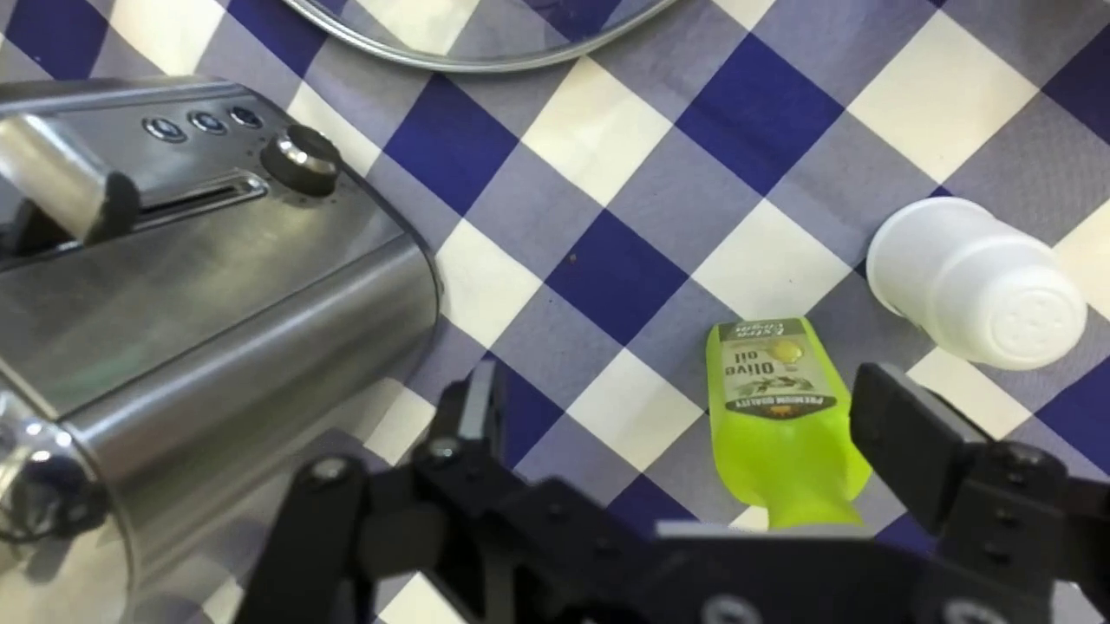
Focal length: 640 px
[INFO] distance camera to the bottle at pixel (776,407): 181 millimetres
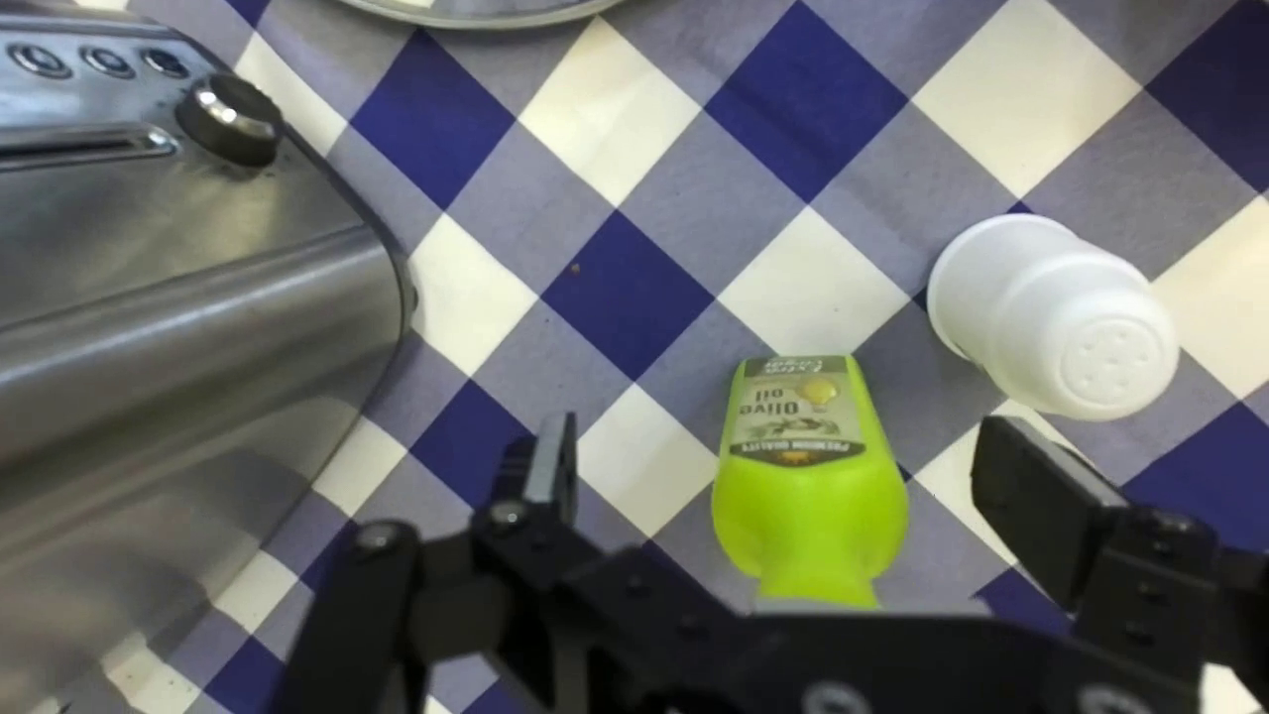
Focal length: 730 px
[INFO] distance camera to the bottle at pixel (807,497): 150 millimetres
